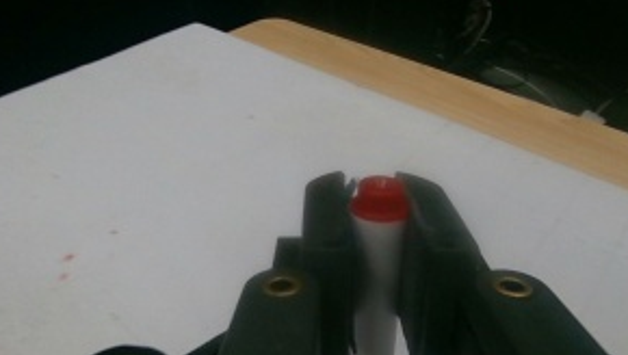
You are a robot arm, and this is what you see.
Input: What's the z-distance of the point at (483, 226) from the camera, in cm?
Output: 24.0 cm
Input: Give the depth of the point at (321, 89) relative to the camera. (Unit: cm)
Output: 35.7 cm
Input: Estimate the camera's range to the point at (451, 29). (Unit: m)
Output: 1.619 m
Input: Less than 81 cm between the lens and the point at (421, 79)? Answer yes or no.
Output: yes
